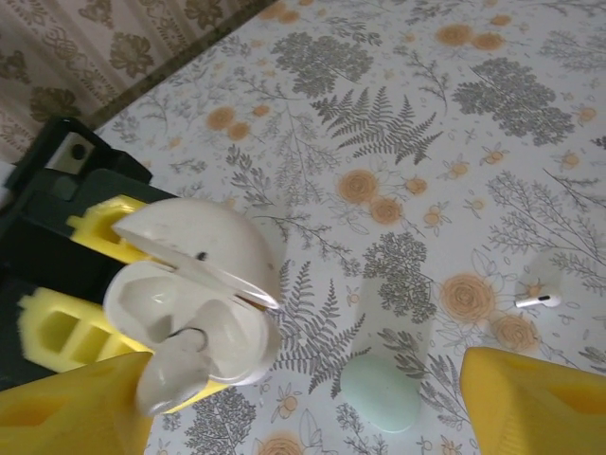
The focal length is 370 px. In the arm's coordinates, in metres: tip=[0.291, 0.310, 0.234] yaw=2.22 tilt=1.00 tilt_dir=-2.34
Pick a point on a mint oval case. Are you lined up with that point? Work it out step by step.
Mint oval case: pixel (381, 391)
Spot straight below the gripper: (375, 418)
Offset right in the picture ≈ 0.006 m
Offset up in the picture ≈ 0.018 m
Picture right, in the arm's axes = (cos(yaw), sin(yaw)) = (cos(2.22), sin(2.22)) = (-0.605, 0.797)
Picture up, in the arm's axes = (-sin(yaw), cos(yaw)) = (-0.797, -0.605)
Move = offset right · picture right + offset up · picture up = 0.006 · (-0.605, 0.797) + 0.018 · (-0.797, -0.605) = (-0.018, -0.006) m
Target = tip + move = (0.291, 0.310) + (-0.018, -0.006) = (0.273, 0.304) m
Distance to move = √((-0.018)² + (-0.006)²) = 0.019 m
Lined up (within 0.02 m)? 0.019 < 0.02, so yes
